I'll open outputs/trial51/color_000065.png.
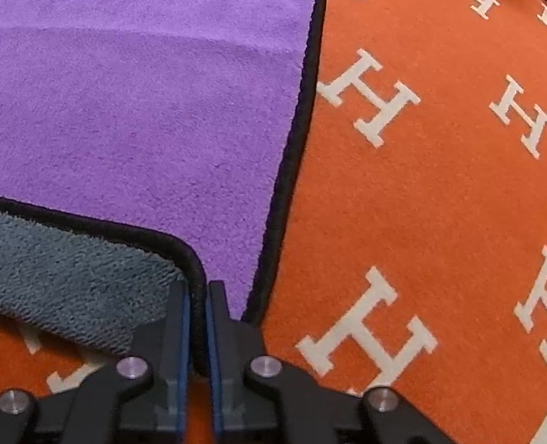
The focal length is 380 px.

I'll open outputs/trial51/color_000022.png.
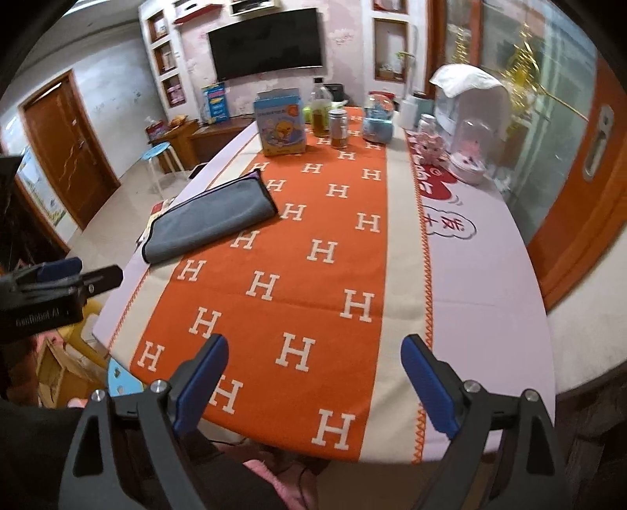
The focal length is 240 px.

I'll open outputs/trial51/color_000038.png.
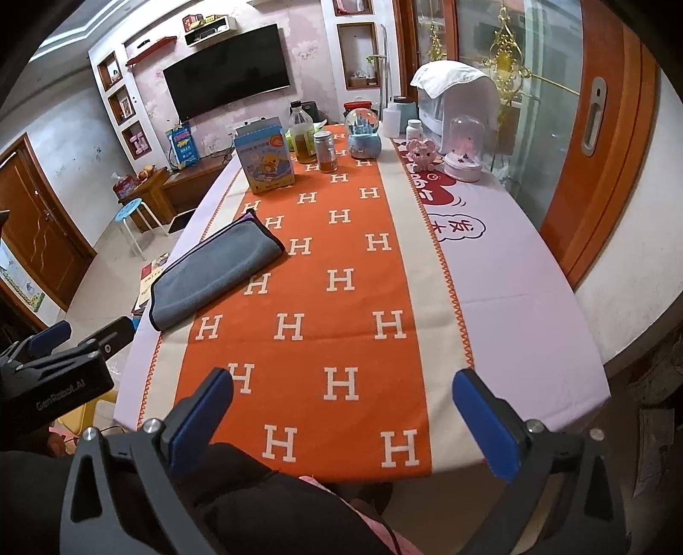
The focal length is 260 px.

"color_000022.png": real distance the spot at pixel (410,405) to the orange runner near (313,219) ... 36 cm.
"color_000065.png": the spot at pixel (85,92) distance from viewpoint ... 16 cm.
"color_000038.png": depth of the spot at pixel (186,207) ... 218 cm.
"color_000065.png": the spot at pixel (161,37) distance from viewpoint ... 18 cm.
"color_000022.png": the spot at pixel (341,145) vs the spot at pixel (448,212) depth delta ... 17 cm.
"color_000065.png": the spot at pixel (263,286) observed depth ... 14 cm.
